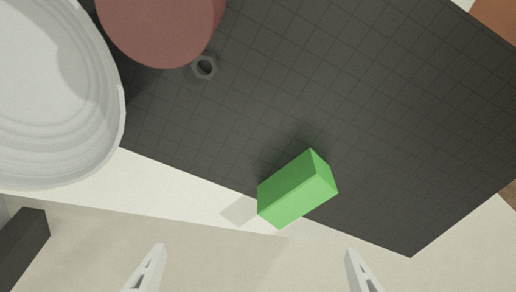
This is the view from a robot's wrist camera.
So is the surface at (395, 47) left of the fingers, or right of them?
Answer:
Easy: right.
Do I correct left or right to get aligned with the cylinder?
Answer:
For the cylinder, it's left.
Is the closest approach of the TCP's axis to the block within 0.03 m?
Answer:
No.
What's the along-axis gap between the gripper tips and the nut? (in m)
Answer:
0.111 m from the fingertips.
Does the extended centerline of the gripper come within 0.03 m of the nut?
Answer:
No.
